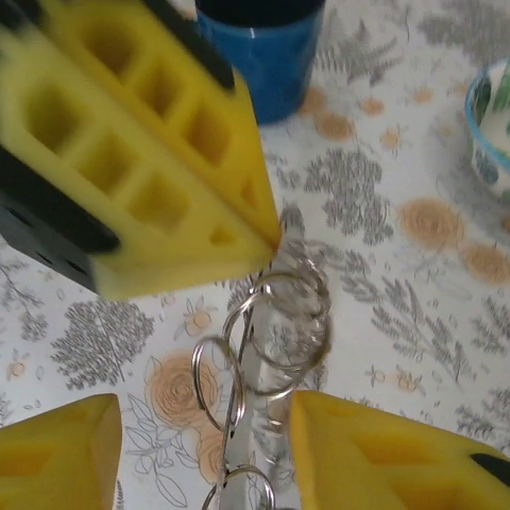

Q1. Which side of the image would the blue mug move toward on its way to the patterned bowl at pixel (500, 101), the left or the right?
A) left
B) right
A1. B

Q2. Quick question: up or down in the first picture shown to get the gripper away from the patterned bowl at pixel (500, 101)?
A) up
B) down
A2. B

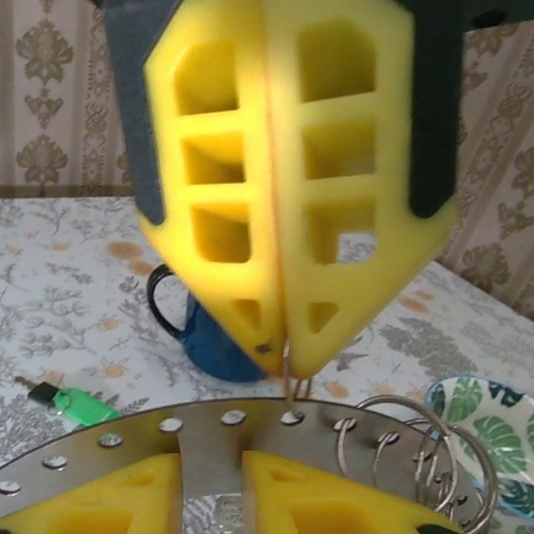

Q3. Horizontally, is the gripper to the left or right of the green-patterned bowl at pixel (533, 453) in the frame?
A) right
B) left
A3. B

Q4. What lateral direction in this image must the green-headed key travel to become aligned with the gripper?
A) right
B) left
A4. A

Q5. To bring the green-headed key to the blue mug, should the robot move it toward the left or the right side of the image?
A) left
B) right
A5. B

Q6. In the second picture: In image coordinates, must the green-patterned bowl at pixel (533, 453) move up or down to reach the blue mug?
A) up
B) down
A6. A

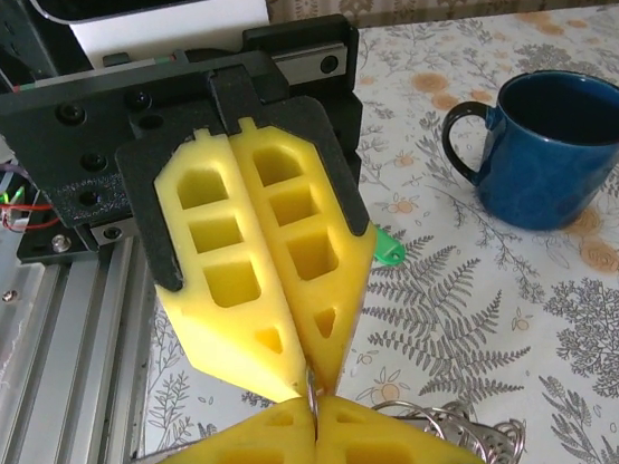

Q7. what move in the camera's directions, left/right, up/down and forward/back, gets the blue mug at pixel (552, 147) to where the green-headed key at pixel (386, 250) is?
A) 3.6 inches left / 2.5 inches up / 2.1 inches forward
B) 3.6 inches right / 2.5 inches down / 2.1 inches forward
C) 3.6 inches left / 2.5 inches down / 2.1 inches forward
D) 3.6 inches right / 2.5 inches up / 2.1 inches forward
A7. C

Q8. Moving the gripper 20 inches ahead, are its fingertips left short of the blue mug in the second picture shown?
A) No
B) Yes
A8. A

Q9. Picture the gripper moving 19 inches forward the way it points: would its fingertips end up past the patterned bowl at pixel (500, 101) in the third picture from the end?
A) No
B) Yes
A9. B

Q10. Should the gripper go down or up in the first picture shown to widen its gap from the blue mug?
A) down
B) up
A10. A

